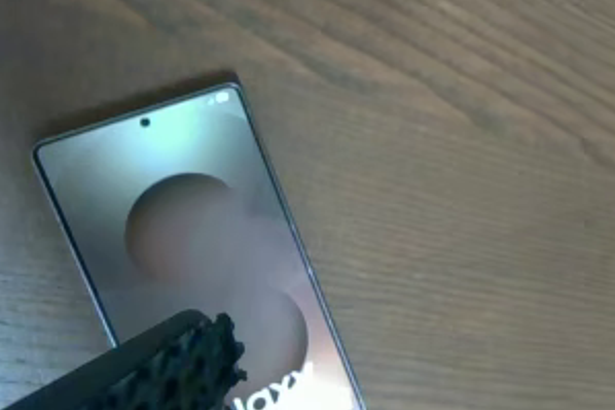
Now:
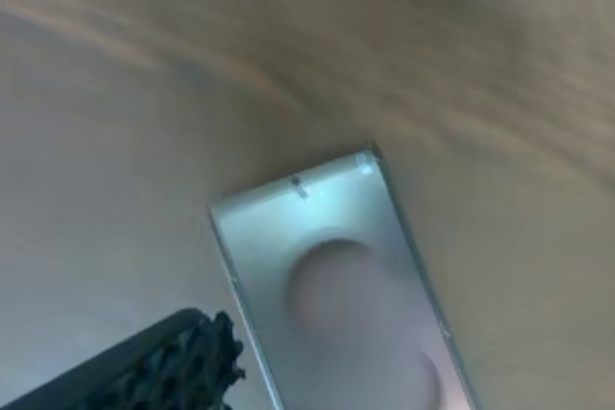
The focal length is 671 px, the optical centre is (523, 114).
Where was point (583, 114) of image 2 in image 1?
[457, 46]
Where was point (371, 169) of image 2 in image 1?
[228, 98]
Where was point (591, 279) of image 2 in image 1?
[458, 213]
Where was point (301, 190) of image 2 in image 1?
[144, 120]
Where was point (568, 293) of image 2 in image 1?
[436, 228]
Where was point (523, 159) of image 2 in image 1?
[395, 91]
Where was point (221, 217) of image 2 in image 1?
[43, 148]
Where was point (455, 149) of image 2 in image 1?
[323, 77]
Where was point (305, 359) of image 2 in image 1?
[151, 305]
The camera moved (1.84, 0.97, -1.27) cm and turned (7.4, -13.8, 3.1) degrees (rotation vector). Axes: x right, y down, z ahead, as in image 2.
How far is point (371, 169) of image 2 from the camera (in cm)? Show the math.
Same point in image 1: (228, 98)
Lens distortion: small
Corrected for the turn = (228, 98) rotated by (-7.4, 13.8, -3.1) degrees = (406, 194)
Disparity in x = 406 - 371 = 35 px
Pixels from centre = 406 - 523 = -117 px
Depth = (focal length * move right - pixels from centre * move ahead) / disparity = (671 * 1.84 - (-117) * (-1.27)) / 35 = (1234.64 - 148.59) / 35 = 1086.05 / 35 = 31.0 cm
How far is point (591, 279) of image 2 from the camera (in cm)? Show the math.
Same point in image 1: (458, 213)
Lens distortion: small
Corrected for the turn = (458, 213) rotated by (-7.4, 13.8, -3.1) degrees = (629, 304)
Disparity in x = 629 - 591 = 38 px
Pixels from centre = 629 - 523 = 106 px
Depth = (focal length * move right - pixels from centre * move ahead) / disparity = (671 * 1.84 - 106 * (-1.27)) / 38 = (1234.64 - (-134.62)) / 38 = 1369.26 / 38 = 36.0 cm
